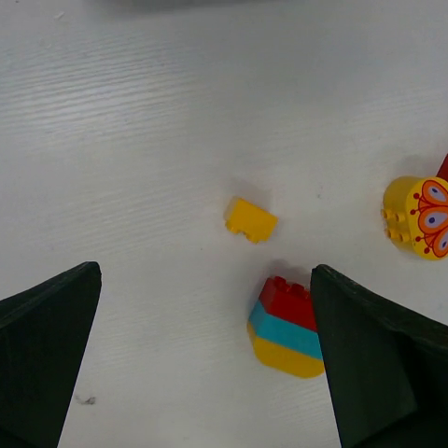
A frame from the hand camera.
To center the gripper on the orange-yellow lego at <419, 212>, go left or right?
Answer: Should be right.
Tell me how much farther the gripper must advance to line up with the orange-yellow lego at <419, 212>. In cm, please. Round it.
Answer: 9 centimeters in the pointing direction.
